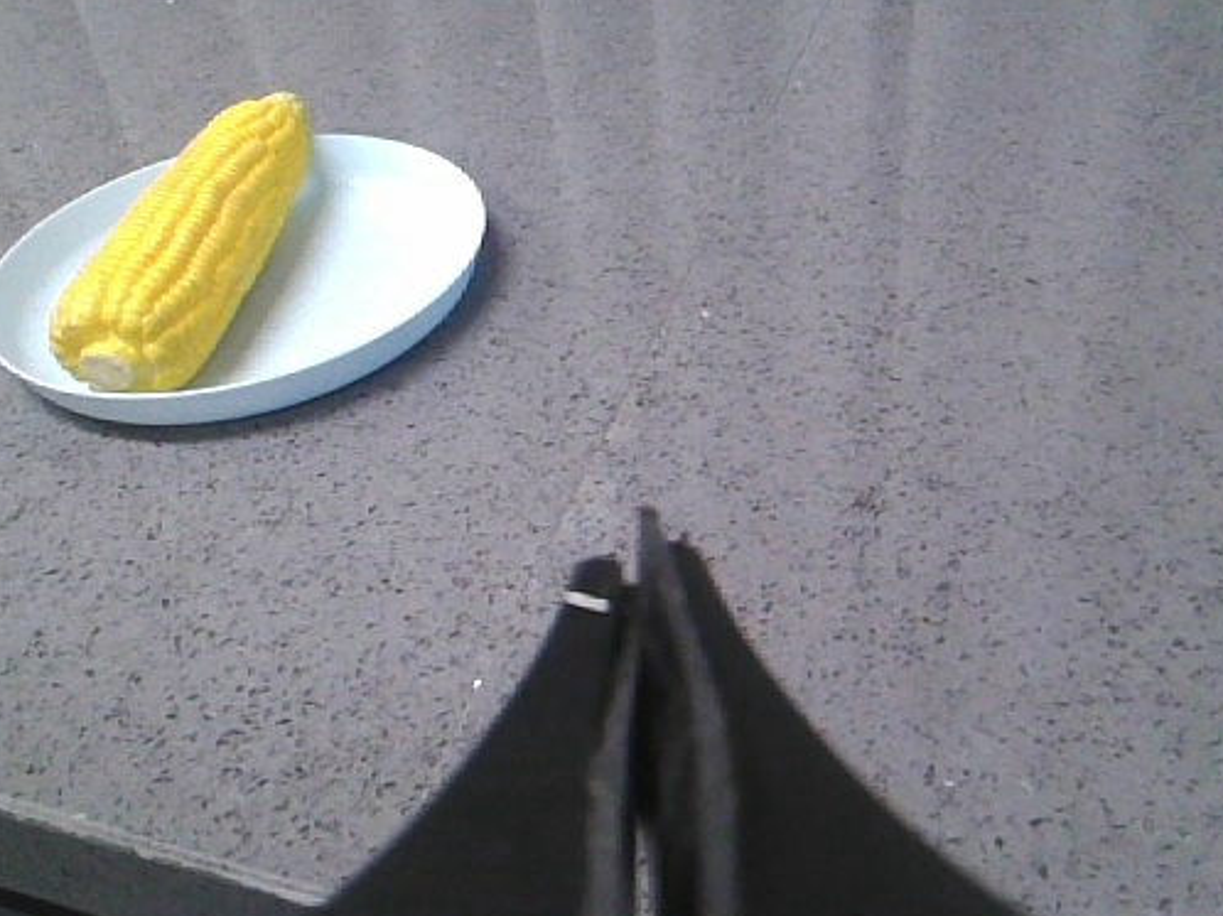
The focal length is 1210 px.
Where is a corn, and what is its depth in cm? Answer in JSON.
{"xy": [146, 313], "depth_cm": 39.2}
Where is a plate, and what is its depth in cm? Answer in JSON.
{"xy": [369, 268], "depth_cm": 47.2}
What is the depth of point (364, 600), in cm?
33.4
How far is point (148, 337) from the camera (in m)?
0.392
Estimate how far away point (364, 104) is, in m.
0.616
